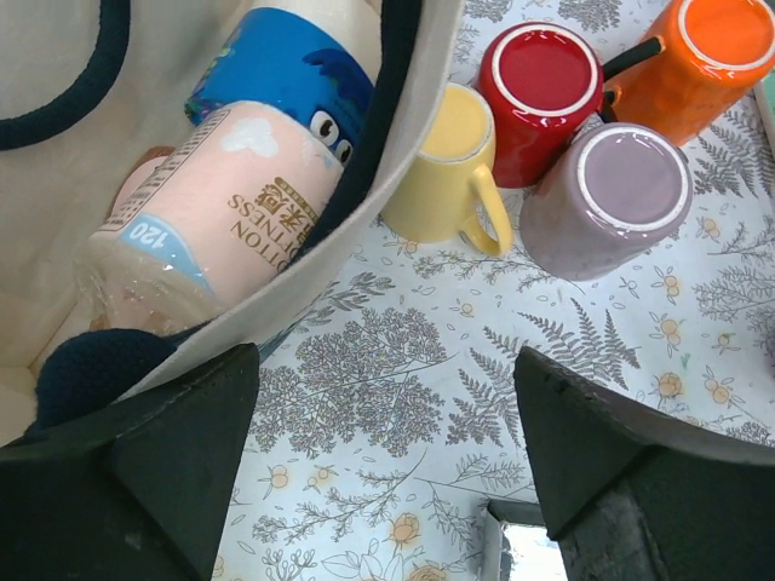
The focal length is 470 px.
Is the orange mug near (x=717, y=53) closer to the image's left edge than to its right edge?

No

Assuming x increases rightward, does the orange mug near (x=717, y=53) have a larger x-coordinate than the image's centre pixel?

Yes

